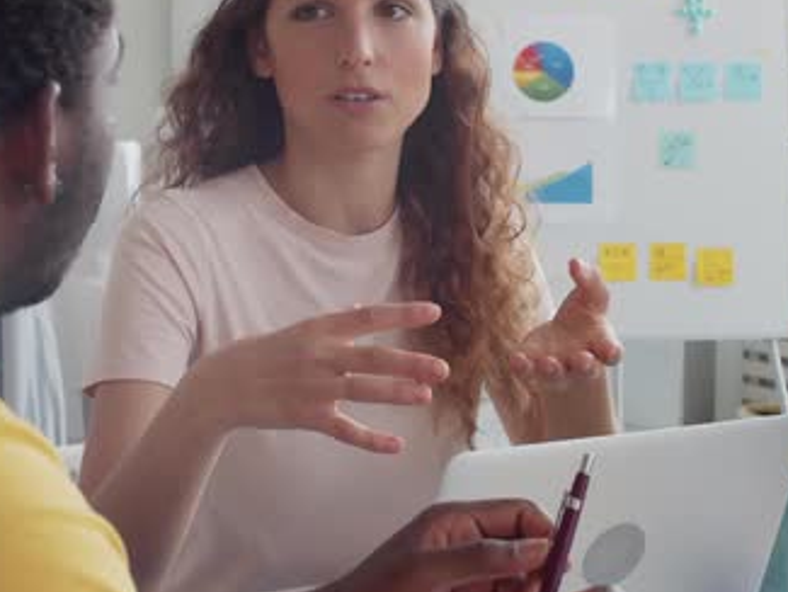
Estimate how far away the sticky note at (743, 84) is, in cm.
324.2
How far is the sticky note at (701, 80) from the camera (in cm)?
322.9
